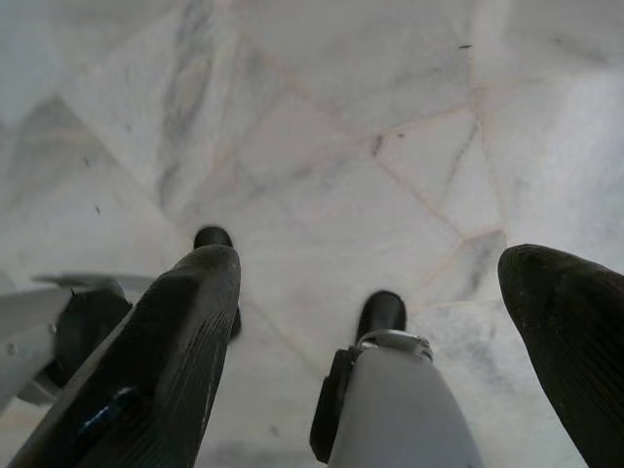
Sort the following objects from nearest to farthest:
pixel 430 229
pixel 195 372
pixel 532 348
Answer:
pixel 195 372
pixel 532 348
pixel 430 229

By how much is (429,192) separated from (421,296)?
0.548 feet

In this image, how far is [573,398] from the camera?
7.4cm

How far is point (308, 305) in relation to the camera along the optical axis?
0.658 metres

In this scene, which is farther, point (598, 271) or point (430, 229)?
point (430, 229)

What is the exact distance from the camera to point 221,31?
681 mm

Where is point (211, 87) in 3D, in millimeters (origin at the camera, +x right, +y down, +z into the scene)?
(-175, -250, 685)

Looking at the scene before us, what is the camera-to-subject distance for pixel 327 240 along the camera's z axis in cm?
64.9

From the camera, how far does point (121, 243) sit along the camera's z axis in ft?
2.362

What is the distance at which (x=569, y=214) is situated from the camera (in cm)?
59.8

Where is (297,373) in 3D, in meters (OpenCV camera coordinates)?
(-0.023, 0.243, 0.663)

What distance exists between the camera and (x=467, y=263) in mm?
618

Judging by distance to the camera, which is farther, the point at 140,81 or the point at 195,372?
the point at 140,81

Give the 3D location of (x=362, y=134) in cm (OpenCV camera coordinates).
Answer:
(8.3, -15.6, 63.7)

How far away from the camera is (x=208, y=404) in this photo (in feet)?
0.257

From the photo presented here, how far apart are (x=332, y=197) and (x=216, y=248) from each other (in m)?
0.557

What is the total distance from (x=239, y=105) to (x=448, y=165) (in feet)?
1.186

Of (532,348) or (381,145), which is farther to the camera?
(381,145)

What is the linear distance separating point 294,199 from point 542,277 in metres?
0.584

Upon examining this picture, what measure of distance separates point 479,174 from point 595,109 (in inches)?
7.66

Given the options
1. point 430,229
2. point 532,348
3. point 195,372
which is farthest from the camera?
point 430,229

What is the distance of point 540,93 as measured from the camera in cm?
60.3

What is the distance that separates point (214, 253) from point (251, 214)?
0.587 meters
